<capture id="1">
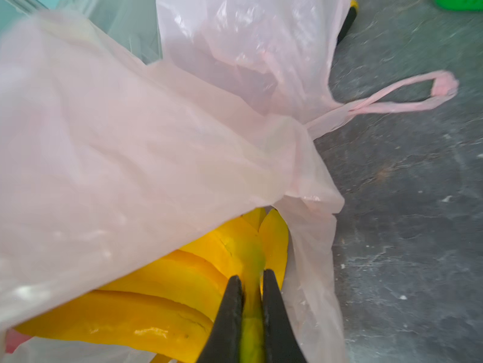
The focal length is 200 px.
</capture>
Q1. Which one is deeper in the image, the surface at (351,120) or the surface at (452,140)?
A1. Between the surface at (351,120) and the surface at (452,140), the one that lies farther from the camera is the surface at (351,120).

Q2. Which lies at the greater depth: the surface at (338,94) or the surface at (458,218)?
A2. Measured from the camera, the farther of the surface at (338,94) and the surface at (458,218) is the surface at (338,94).

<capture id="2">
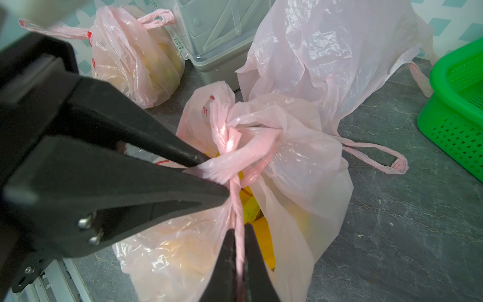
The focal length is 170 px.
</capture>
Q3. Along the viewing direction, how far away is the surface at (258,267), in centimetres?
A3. The camera's distance to the surface at (258,267) comes out to 7 cm.

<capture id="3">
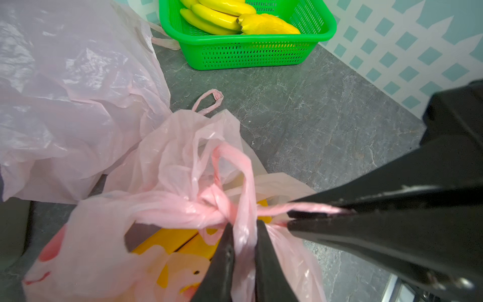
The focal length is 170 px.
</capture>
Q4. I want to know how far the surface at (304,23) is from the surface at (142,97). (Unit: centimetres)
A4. The distance from the surface at (304,23) to the surface at (142,97) is 47 cm.

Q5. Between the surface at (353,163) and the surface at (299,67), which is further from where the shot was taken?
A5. Of the surface at (299,67) and the surface at (353,163), the one farther from the camera is the surface at (299,67).

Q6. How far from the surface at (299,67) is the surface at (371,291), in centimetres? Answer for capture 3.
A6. The distance of the surface at (371,291) from the surface at (299,67) is about 45 cm.

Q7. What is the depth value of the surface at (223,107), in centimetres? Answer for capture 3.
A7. Looking through the camera, the surface at (223,107) is about 37 cm away.

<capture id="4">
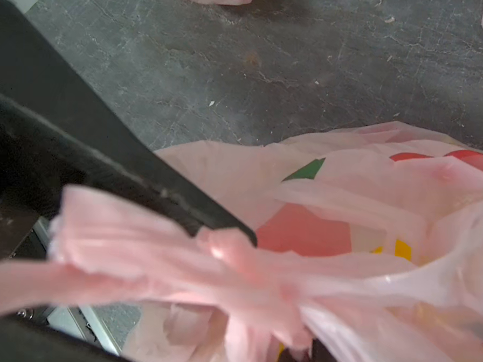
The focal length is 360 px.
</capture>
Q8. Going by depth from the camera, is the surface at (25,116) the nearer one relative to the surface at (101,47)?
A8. Yes.

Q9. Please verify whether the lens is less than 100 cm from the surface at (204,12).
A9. Yes.

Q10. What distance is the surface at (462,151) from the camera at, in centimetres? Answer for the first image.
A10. In camera coordinates, the surface at (462,151) has a depth of 19 cm.

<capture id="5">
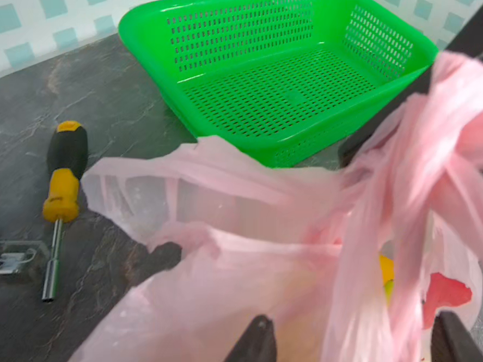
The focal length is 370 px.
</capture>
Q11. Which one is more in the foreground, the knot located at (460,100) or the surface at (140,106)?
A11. Weighing the knot located at (460,100) against the surface at (140,106) for camera distance, the nearer is the knot located at (460,100).

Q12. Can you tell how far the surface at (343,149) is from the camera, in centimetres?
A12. The surface at (343,149) is at a depth of 10 cm.

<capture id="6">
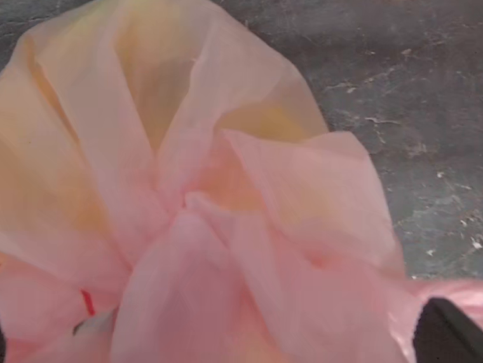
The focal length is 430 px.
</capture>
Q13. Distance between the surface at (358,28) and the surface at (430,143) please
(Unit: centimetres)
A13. The surface at (358,28) and the surface at (430,143) sit about 9 cm from each other.

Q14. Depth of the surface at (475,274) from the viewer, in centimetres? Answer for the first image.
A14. Seen from the camera, the surface at (475,274) lies at a depth of 17 cm.

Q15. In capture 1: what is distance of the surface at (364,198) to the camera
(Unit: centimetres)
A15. The surface at (364,198) is at a depth of 23 cm.

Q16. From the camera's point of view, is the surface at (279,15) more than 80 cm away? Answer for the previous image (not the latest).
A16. No.

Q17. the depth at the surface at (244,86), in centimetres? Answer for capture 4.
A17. The picture puts the surface at (244,86) at a depth of 37 cm.

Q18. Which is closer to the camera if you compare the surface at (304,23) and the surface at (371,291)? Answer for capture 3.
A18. Out of the surface at (304,23) and the surface at (371,291), closest to the camera is the surface at (371,291).

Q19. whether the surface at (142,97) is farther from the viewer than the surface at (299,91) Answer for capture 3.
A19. No.

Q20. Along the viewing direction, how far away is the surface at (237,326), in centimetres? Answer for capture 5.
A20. The depth of the surface at (237,326) is 17 cm.

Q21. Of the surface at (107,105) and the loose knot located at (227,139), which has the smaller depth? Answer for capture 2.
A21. Checking the surface at (107,105) against the loose knot located at (227,139), the one with less depth is the surface at (107,105).

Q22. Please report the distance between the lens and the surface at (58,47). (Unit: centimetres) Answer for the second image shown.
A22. The range from the camera to the surface at (58,47) is 8 cm.

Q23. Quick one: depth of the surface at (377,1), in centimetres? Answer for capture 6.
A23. The picture puts the surface at (377,1) at a depth of 29 cm.

